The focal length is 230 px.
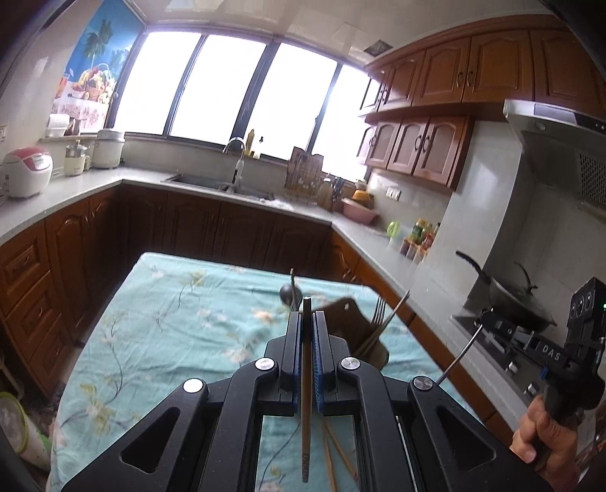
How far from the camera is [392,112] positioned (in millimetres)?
1299

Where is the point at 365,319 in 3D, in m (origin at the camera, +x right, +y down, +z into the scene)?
(0.091, 0.095, 0.345)

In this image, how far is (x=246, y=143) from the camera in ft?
5.390

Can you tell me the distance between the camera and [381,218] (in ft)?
6.229

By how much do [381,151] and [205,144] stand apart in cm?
139.2

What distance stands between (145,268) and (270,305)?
0.340 meters

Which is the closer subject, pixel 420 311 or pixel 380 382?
pixel 380 382

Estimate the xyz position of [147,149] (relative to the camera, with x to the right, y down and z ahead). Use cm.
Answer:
(-132.2, -91.2, 144.9)

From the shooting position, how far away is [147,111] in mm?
1397

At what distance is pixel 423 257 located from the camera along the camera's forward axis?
1167 mm

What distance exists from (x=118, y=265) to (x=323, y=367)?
5.687 ft

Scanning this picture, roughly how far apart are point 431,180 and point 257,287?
103.0 cm

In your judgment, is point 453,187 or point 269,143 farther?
point 269,143

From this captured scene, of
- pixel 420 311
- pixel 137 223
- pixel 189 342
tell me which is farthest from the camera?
pixel 137 223

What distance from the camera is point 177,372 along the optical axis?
0.971ft

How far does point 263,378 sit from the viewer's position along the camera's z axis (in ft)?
0.230

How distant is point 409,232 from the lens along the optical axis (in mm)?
1358
